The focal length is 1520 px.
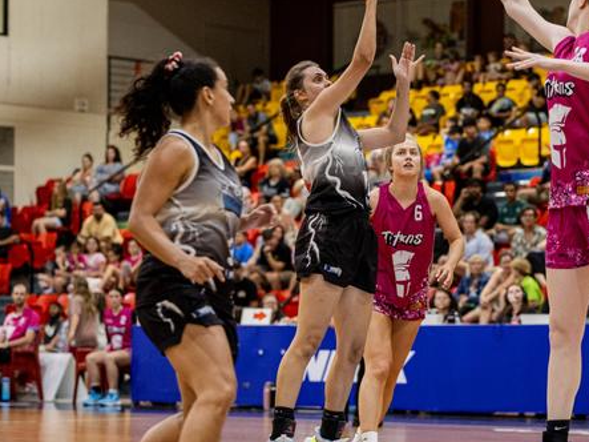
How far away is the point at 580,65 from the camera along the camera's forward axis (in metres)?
6.31

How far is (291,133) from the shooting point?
8.14 metres

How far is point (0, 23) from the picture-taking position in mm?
27530

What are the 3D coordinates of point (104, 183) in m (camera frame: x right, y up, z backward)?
(-3.17, 0.63, -25.39)

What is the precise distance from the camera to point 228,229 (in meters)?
5.42

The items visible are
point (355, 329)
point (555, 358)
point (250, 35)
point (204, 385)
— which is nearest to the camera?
point (204, 385)

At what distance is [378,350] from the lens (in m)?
8.56

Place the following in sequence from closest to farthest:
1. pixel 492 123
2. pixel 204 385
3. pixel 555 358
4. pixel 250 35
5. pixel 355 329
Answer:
1. pixel 204 385
2. pixel 555 358
3. pixel 355 329
4. pixel 492 123
5. pixel 250 35

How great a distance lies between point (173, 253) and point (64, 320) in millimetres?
15424

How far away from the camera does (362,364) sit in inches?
623

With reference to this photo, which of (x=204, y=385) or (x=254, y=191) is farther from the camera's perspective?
(x=254, y=191)

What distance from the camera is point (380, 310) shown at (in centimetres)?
867

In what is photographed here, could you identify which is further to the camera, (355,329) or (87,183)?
(87,183)

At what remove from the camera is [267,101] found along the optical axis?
29.4m

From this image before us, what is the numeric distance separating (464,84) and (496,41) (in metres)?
5.98

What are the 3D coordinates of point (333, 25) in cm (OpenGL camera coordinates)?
(84, 424, -3327)

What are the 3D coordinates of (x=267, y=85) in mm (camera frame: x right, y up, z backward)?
(-518, 2625, -29676)

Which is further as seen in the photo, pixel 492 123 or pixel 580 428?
pixel 492 123

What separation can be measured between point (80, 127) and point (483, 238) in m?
12.6

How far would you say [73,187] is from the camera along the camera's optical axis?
2588 cm

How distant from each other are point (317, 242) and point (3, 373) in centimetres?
1289

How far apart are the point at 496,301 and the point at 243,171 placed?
827 cm

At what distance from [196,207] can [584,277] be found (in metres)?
2.02
